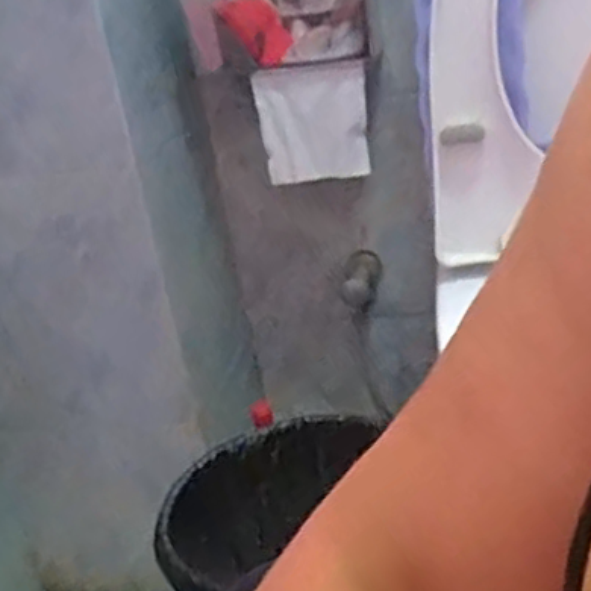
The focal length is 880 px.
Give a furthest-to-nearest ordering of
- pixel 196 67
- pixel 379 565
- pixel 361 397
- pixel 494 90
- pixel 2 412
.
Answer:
pixel 361 397 → pixel 196 67 → pixel 2 412 → pixel 494 90 → pixel 379 565

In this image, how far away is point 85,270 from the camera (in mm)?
972

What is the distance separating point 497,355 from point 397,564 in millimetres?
82

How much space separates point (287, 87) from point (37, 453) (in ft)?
1.643

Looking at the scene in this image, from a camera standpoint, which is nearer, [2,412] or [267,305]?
[2,412]

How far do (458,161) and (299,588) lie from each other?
62.9 centimetres

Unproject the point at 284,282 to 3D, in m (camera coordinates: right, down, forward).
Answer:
(-0.014, -0.017, 1.208)

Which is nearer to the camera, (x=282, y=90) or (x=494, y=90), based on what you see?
(x=494, y=90)

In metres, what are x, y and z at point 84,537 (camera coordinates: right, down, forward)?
(-0.251, 0.291, 1.092)

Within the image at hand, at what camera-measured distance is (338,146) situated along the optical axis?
102.0 centimetres

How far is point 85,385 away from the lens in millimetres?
1041

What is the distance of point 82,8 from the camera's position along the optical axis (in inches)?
37.13

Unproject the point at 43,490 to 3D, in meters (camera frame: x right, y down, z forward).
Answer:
(-0.287, 0.225, 1.053)

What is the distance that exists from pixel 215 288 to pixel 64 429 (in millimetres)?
251

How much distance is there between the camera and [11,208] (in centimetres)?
99.9

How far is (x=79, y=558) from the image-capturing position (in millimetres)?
1098

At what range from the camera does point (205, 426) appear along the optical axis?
1.150 meters

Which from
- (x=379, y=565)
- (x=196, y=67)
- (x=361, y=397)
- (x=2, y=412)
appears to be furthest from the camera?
(x=361, y=397)

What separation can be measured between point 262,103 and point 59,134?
0.725ft

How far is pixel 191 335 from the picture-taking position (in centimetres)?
111.8

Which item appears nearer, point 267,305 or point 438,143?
point 438,143

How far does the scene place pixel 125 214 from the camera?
96.9cm

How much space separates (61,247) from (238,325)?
0.283 meters
